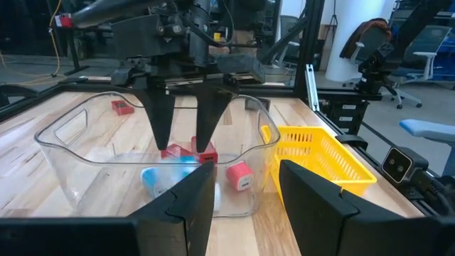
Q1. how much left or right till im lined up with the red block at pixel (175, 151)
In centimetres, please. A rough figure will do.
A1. For the red block at pixel (175, 151): 9 cm to the left.

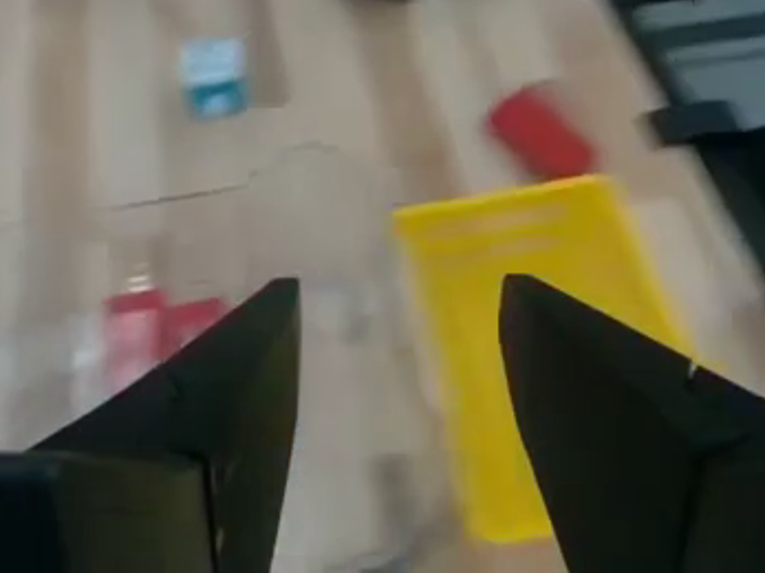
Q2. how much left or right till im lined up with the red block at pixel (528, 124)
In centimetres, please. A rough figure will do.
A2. For the red block at pixel (528, 124): 10 cm to the right.

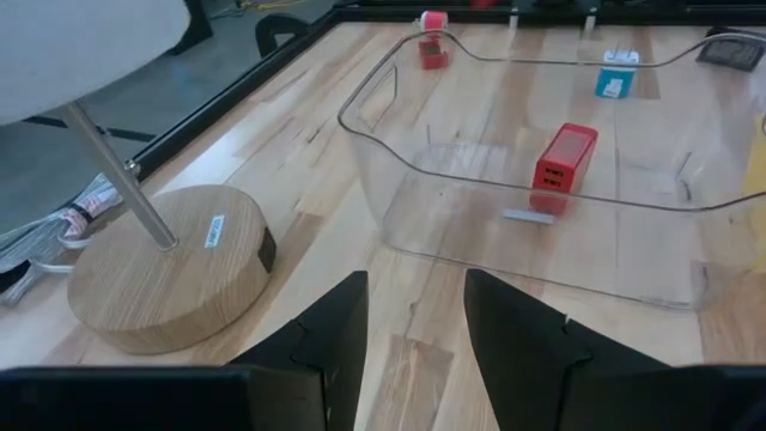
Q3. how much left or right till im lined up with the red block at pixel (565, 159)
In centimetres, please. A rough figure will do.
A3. For the red block at pixel (565, 159): 12 cm to the right.

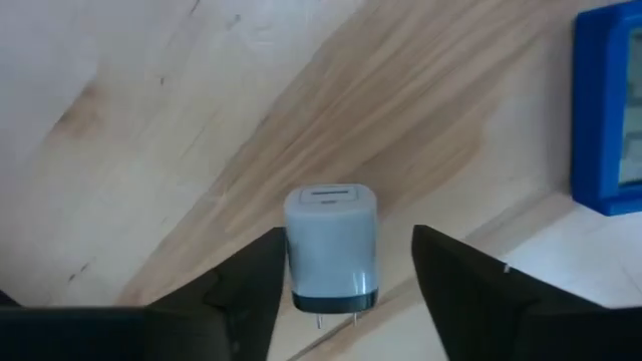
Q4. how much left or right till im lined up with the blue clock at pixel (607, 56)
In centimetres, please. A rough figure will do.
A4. For the blue clock at pixel (607, 56): 7 cm to the right.

